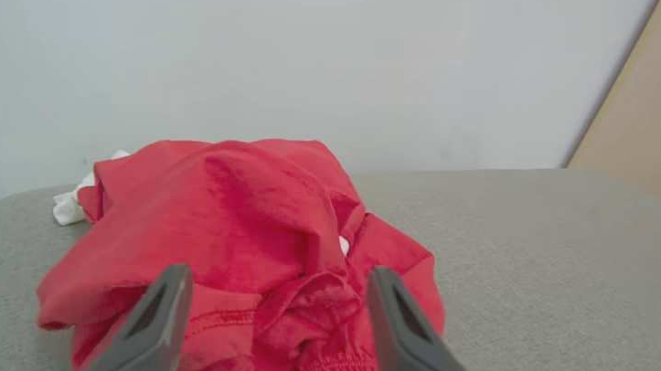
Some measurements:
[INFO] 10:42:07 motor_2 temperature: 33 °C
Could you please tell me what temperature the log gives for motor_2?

The log gives a temperature of 33 °C for motor_2.

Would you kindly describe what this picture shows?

A crumpled red cloth item with bits of white showing lies on a grey surface in front of a pale wall-like panel, with two blurry gripper fingers in the foreground.

the spot seen at (67, 22) further from lens than the spot seen at (617, 323)
Write 1 for yes and 0 for no.

1

Estimate the true distance between the surface at (204, 30) and the spot seen at (67, 22). Answer in inches.

Taking depth into account, the surface at (204, 30) and the spot seen at (67, 22) are 6.6 inches apart.

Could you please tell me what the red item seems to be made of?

It seems to be made of soft fabric.

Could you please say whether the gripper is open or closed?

It is open.

How far away from the viewer does the surface at (606, 312) sit? Answer in inches.

The depth of the surface at (606, 312) is 14.2 inches.

farther from camera: the surface at (501, 355) or the surface at (204, 30)?

When the surface at (501, 355) and the surface at (204, 30) are compared by camera distance, the farther is the surface at (204, 30).

